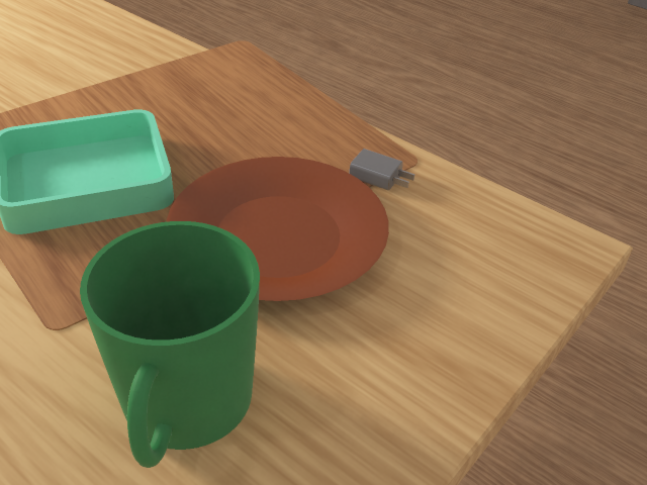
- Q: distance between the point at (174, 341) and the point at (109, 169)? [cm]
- 32.0 centimeters
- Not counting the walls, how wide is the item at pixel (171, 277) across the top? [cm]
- 9.1 centimeters
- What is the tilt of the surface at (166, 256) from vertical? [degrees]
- 4 degrees
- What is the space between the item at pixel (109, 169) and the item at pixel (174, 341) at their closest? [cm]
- 14.7 centimeters
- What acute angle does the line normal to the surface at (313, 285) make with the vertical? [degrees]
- 22 degrees
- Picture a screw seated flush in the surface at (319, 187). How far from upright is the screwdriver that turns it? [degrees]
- 22 degrees
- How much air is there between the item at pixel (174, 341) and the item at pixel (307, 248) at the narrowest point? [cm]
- 3.1 centimeters
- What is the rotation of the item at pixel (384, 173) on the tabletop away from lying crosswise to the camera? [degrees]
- 28 degrees
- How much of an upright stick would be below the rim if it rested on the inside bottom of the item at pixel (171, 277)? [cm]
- 10.2 centimeters
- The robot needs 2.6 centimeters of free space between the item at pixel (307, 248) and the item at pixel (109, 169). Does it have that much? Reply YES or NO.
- NO
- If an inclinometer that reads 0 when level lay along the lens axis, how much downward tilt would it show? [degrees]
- 42 degrees
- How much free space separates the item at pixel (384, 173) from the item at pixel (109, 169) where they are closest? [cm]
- 15.5 centimeters
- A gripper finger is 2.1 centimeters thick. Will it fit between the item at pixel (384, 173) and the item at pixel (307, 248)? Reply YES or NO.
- NO
